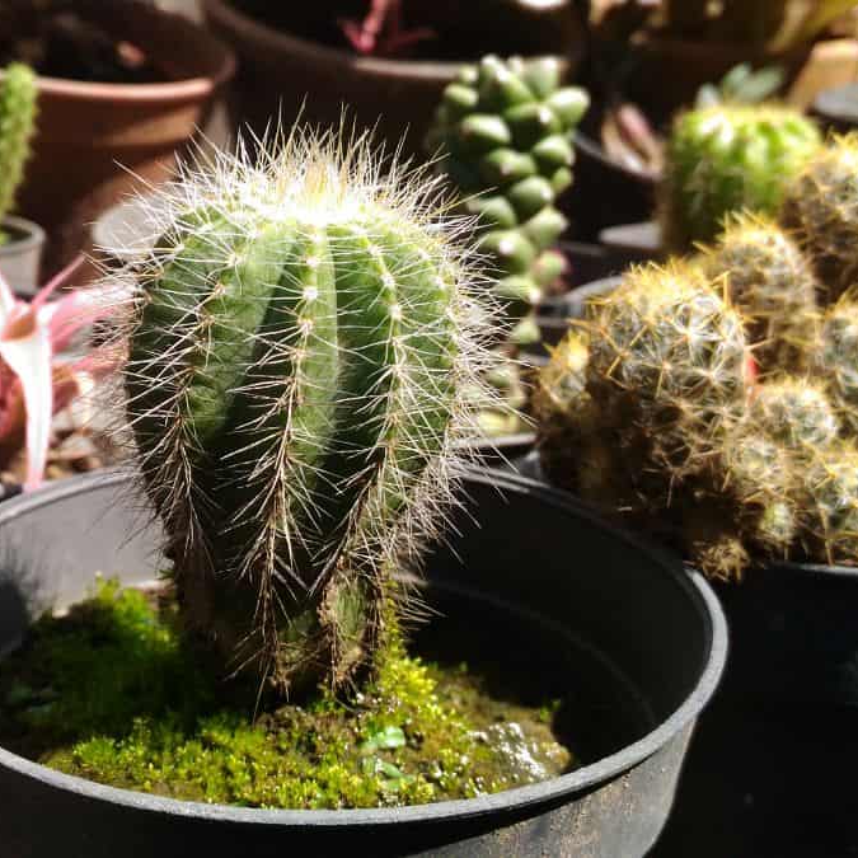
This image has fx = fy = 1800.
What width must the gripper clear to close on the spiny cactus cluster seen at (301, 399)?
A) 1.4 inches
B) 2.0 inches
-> B
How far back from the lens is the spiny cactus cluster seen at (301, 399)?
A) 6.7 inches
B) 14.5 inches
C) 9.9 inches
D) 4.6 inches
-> C
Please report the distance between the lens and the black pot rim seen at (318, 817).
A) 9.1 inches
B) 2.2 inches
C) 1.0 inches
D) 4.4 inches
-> A
